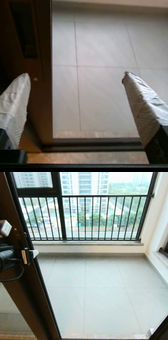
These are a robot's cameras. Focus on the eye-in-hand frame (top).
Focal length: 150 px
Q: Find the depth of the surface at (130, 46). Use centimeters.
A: 168.5 cm
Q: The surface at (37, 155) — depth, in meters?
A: 1.009 m
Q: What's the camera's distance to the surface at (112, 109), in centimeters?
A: 131.9 cm
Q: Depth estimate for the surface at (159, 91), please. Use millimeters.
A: 1493 mm
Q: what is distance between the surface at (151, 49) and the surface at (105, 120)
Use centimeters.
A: 97.3 cm
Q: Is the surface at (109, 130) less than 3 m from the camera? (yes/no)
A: yes
